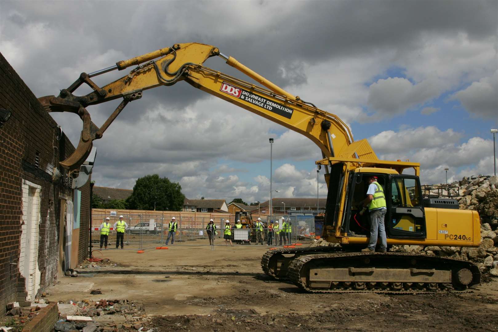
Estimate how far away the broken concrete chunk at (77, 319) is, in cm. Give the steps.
Opposite edges: (66, 318), (92, 319)
Real size: about 38.8 cm
Apparent size = sqrt((92 - 66)^2 + (319 - 318)^2) = 26 px
Focal length: about 450 px
Distance = focal length * real size / apparent size = 450 * 38.8 / 26 = 671.5 cm
